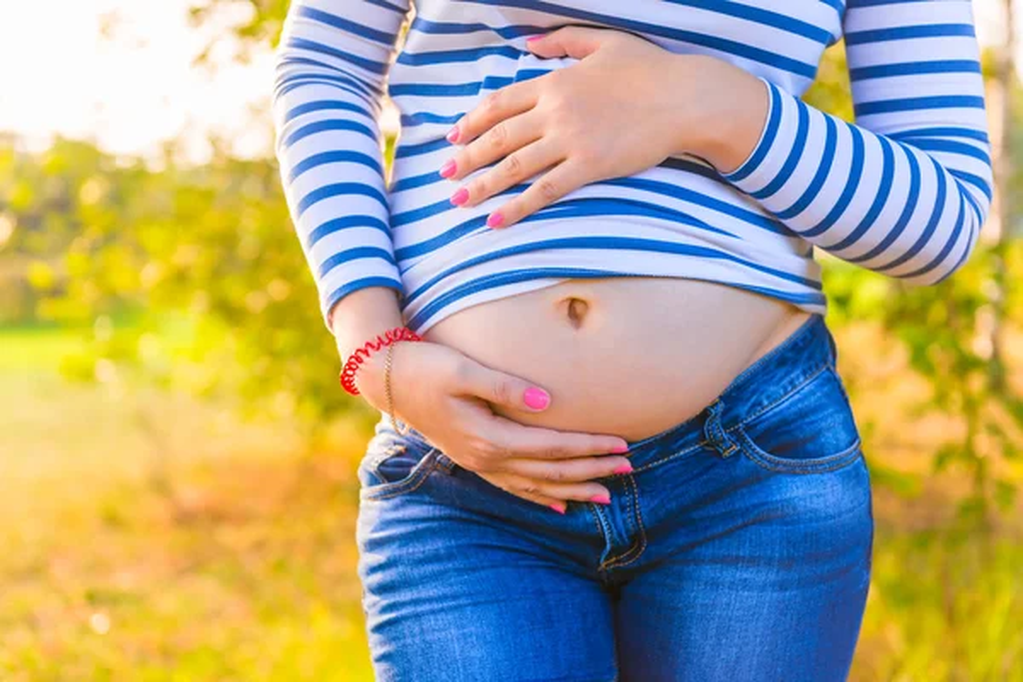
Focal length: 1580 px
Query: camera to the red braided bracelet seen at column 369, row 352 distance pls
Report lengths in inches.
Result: 41.4
